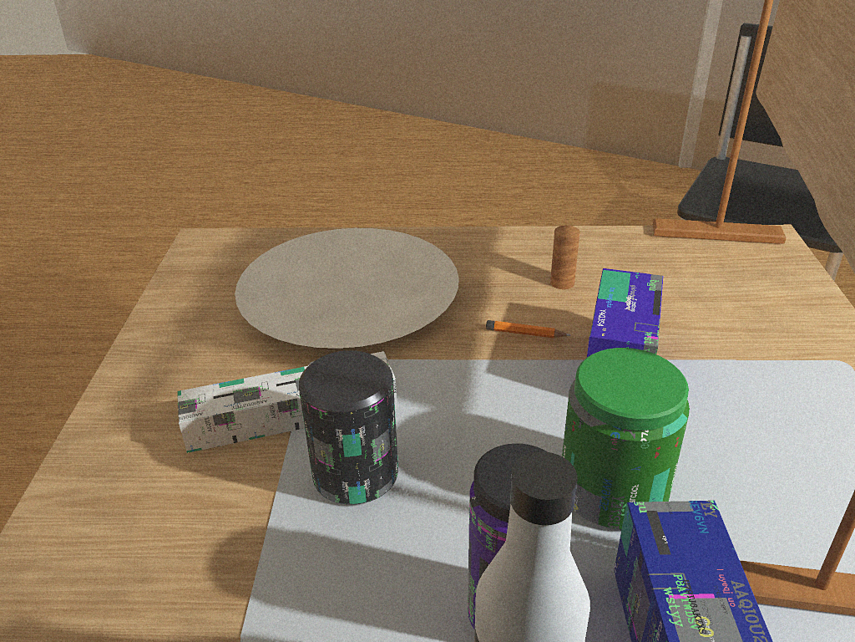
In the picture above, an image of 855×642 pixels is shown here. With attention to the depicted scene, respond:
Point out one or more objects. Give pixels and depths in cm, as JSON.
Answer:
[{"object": "jar", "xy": [624, 431], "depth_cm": 55.6}, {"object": "pencil", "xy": [524, 329], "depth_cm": 82.8}]

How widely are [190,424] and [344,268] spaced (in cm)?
32.4

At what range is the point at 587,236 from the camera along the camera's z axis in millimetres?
1006

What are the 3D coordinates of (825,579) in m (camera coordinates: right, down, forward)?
(0.281, 0.183, 0.546)

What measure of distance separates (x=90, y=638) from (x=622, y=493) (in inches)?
15.73

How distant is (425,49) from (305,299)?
313.8 cm

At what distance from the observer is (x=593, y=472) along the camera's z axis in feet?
1.93

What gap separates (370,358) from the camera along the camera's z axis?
0.62 metres

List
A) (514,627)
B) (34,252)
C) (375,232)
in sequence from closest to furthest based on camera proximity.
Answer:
(514,627) < (375,232) < (34,252)

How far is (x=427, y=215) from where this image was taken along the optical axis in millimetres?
3076

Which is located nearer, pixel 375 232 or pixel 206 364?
pixel 206 364

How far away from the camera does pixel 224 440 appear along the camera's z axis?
69.8 centimetres

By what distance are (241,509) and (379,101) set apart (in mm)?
3639

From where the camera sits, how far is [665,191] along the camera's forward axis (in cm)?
321.1

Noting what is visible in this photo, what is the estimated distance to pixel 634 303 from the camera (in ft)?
2.42

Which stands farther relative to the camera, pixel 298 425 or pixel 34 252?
pixel 34 252

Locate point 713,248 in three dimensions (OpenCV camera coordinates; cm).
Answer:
(36.1, -9.1, 97.5)

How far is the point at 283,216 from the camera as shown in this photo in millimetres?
3088
